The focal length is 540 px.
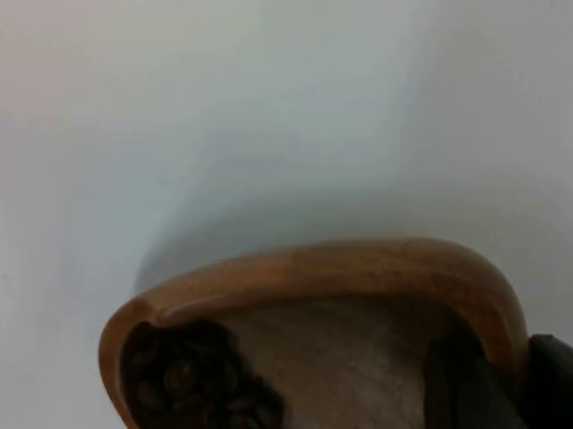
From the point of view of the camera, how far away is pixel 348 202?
0.480 feet

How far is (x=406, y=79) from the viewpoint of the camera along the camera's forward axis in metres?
0.146

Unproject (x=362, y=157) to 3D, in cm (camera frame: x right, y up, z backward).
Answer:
(2.1, 1.9, -14.6)

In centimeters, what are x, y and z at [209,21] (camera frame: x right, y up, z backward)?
(-2.1, 5.8, -15.1)

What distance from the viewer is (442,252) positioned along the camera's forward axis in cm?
10.8

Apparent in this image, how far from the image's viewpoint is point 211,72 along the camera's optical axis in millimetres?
151

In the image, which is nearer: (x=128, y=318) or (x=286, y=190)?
(x=128, y=318)

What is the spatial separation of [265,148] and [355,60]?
34mm

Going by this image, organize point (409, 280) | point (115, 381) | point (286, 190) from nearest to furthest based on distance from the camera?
point (409, 280) → point (115, 381) → point (286, 190)

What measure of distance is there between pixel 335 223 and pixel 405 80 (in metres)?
0.042

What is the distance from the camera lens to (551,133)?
14.2cm

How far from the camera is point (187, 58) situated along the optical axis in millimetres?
151

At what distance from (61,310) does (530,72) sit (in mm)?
141

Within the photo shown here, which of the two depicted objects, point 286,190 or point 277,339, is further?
point 286,190

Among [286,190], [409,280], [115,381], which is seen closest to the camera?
[409,280]

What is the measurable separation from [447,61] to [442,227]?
0.144ft

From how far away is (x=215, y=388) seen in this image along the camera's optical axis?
0.433 ft

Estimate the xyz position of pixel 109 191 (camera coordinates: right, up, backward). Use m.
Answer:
(-0.049, 0.011, -0.153)

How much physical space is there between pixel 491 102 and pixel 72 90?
0.114 metres

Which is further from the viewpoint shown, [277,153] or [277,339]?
[277,153]

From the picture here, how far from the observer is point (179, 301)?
0.382ft

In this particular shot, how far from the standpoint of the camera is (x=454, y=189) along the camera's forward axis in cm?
14.4

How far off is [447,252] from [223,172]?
67 mm
